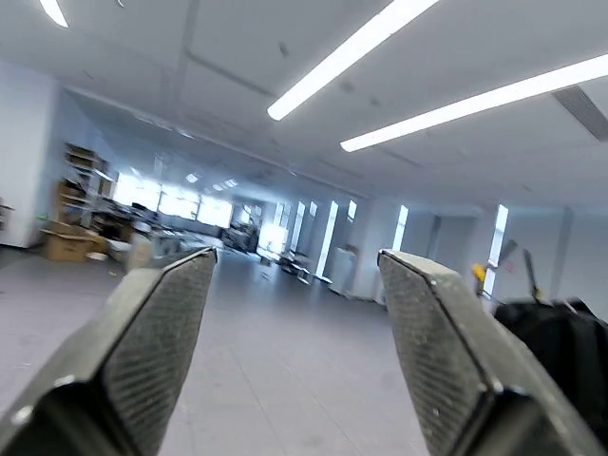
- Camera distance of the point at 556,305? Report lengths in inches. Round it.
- It's about 25 inches away.
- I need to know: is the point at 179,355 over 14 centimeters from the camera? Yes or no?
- no
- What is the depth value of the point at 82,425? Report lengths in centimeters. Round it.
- The depth is 5 centimeters.
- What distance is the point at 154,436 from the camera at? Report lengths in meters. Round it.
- Roughly 0.06 meters.
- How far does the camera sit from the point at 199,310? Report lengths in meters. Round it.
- The camera is 0.09 meters from the point at 199,310.
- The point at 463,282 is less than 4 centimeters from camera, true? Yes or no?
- no
